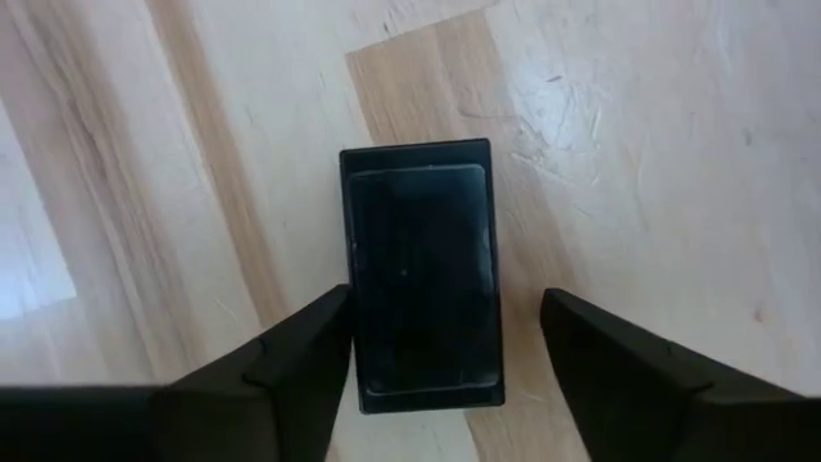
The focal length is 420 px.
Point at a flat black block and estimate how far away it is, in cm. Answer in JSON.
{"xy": [423, 271], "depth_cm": 8.3}
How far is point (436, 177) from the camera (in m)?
0.081
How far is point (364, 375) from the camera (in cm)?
8.4
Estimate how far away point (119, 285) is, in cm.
10.1
